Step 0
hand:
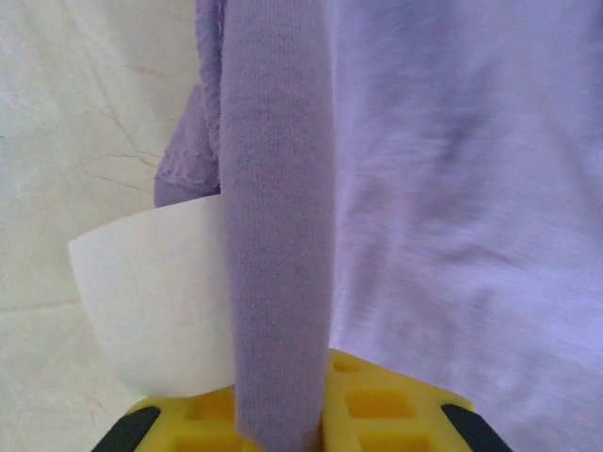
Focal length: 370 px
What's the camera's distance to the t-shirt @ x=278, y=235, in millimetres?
54 millimetres
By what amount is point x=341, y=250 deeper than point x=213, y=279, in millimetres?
65 millimetres
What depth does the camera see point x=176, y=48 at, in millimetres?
109 millimetres
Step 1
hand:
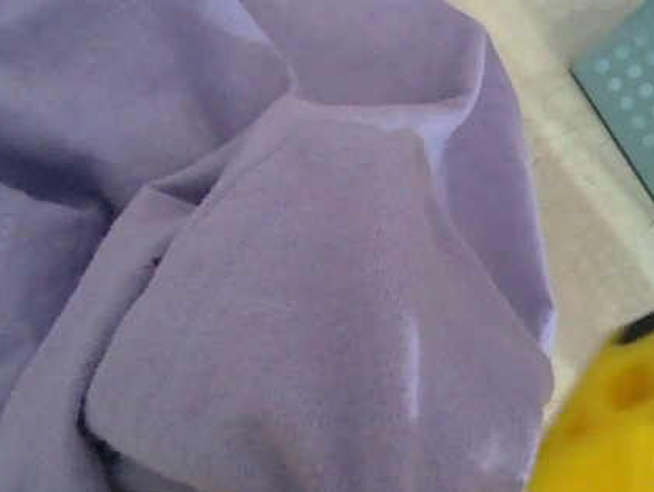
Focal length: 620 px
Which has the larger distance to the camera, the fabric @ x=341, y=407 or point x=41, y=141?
Point x=41, y=141
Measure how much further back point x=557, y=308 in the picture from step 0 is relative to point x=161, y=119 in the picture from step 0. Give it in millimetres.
32 millimetres
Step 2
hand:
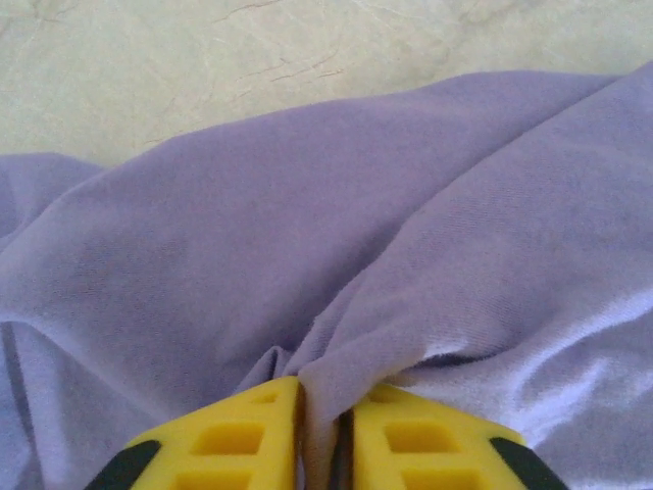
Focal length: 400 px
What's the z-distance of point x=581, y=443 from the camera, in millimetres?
119 millimetres
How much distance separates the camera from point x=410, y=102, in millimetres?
139 millimetres
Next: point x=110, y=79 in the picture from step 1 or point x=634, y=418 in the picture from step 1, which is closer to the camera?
Point x=634, y=418 in the picture from step 1
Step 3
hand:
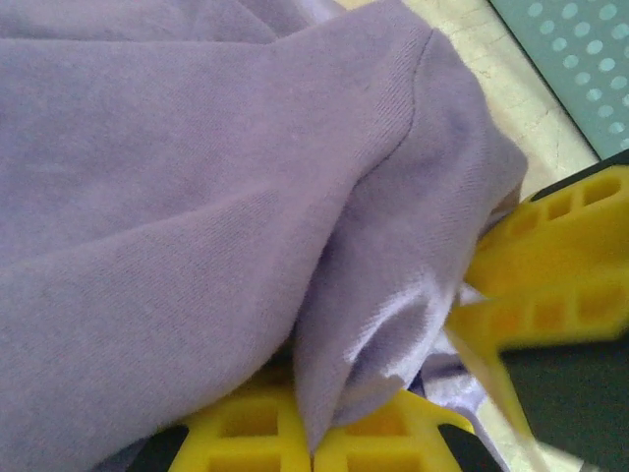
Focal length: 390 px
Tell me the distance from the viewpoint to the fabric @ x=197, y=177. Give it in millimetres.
93 millimetres
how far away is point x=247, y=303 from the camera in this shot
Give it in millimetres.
67 millimetres
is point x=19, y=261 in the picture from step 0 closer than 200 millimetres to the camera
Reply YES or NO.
YES
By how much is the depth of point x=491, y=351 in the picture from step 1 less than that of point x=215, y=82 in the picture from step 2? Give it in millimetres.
86 millimetres
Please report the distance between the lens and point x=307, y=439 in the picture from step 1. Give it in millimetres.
63 millimetres
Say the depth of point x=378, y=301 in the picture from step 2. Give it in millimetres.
101 millimetres
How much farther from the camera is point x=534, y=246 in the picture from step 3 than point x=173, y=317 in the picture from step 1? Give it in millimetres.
38 millimetres
